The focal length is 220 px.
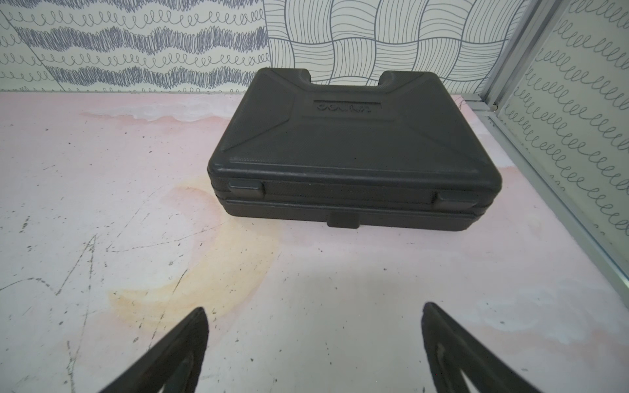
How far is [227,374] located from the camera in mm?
142

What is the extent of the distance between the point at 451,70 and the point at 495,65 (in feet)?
0.23

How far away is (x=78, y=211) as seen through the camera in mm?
225

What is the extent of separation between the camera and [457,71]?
0.38 m

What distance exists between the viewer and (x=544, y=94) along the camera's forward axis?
12.63 inches

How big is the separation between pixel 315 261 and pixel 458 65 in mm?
398

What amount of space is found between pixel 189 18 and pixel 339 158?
0.35 meters

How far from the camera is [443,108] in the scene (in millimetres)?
217

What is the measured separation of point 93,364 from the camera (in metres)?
0.15

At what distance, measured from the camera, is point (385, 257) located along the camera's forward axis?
0.628 feet

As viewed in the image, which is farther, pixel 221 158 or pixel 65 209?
pixel 65 209

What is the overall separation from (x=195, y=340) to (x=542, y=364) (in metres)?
0.21

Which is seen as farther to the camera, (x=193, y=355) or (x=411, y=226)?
(x=411, y=226)

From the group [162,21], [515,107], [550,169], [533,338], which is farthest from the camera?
[515,107]

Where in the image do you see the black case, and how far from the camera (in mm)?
(353, 150), 180 mm

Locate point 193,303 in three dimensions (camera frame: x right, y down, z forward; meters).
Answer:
(-0.091, 0.079, 0.169)

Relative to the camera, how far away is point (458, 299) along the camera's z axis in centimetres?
16.9

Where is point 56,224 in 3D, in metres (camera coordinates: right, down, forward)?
(-0.249, 0.029, 0.215)
